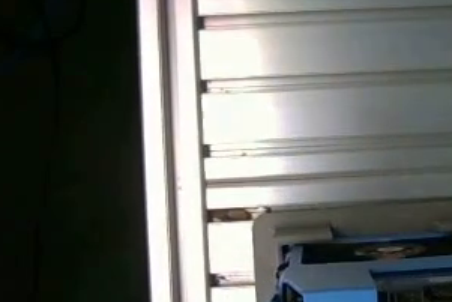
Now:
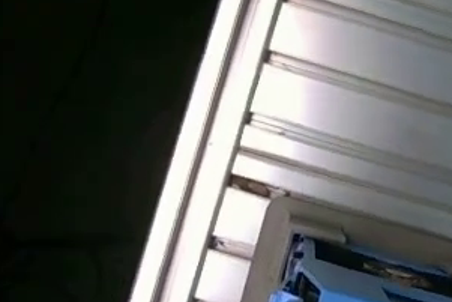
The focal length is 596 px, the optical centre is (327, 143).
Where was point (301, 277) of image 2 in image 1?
[286, 287]
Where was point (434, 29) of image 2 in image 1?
[353, 4]
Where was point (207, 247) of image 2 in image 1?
[210, 286]
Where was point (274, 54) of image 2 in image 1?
[209, 82]
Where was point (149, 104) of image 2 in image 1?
[133, 164]
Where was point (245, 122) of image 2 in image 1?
[204, 156]
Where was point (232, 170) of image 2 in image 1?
[207, 206]
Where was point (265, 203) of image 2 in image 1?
[249, 226]
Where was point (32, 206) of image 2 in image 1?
[56, 299]
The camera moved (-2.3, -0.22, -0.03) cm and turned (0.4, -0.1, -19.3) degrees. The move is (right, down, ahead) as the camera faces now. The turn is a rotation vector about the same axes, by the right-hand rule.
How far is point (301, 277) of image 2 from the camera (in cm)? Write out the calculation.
Match in image 1: (286, 287)
Lens distortion: small
Without the rotation = (286, 287) rotated by (-0.4, 0.1, 19.3) degrees = (241, 270)
Parallax in x = 241 - 301 = -60 px
Pixels from centre = 241 - 327 = -86 px
Depth = (focal length * move right - pixels from centre * move ahead) / parallax = (596 * (-2.3) - (-86) * (-0.03)) / (-60) = (-1370.8 - 2.58) / (-60) = -1373.38 / (-60) = 22.9 cm
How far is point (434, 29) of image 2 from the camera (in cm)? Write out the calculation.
Match in image 1: (353, 4)
Lens distortion: small
Without the rotation = (353, 4) rotated by (-0.4, 0.1, 19.3) degrees = (398, 25)
Parallax in x = 398 - 434 = -36 px
Pixels from centre = 398 - 327 = 71 px
Depth = (focal length * move right - pixels from centre * move ahead) / parallax = (596 * (-2.3) - 71 * (-0.03)) / (-36) = (-1370.8 - (-2.13)) / (-36) = -1368.67 / (-36) = 38.0 cm
